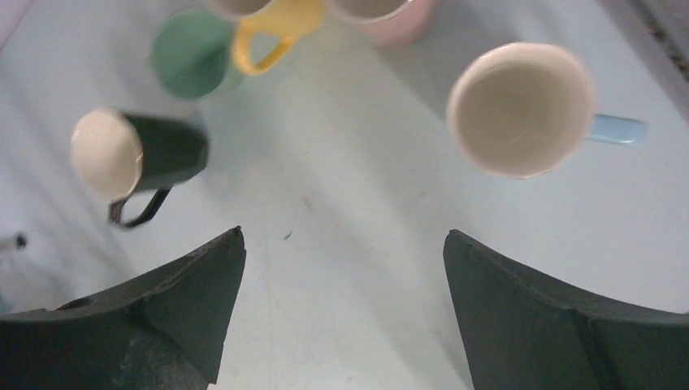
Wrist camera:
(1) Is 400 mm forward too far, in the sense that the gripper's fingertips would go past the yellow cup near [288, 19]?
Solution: Yes.
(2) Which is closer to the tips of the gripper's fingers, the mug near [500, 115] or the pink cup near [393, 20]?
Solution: The pink cup.
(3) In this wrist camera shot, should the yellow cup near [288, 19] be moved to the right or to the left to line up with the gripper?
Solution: Right.
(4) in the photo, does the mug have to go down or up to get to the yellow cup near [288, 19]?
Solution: Up.
